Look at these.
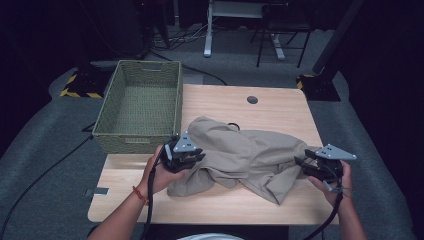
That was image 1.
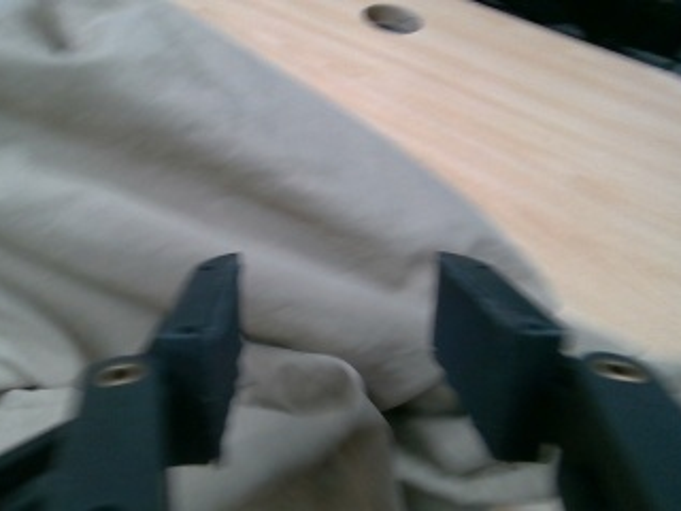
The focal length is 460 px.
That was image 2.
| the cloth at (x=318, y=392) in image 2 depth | 17.2 cm. |
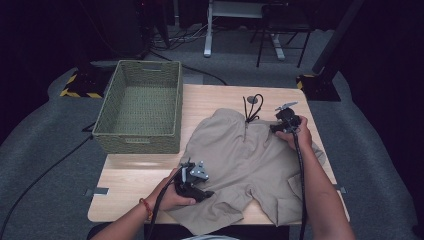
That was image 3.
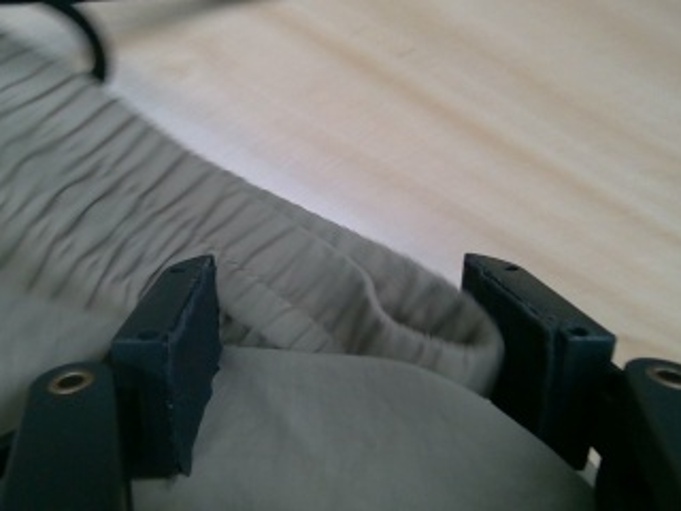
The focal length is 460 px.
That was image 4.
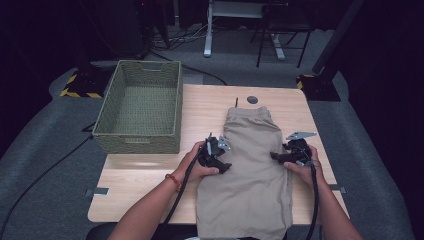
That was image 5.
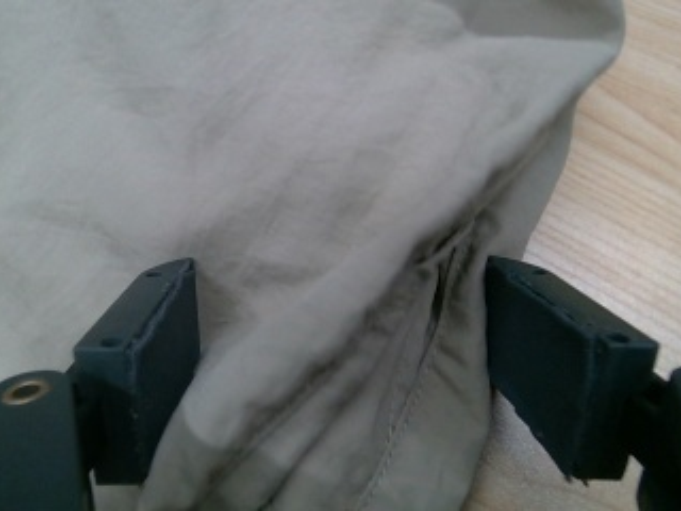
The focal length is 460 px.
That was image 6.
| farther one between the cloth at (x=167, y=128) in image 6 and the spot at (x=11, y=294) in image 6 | The cloth at (x=167, y=128) in image 6. |
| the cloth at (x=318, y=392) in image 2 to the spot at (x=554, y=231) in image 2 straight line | 17.3 cm. |
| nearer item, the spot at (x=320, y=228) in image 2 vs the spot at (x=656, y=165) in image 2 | The spot at (x=320, y=228) in image 2. |
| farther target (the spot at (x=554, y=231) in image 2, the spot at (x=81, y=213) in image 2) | The spot at (x=554, y=231) in image 2. |
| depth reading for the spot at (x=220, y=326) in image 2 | 7.4 cm. |
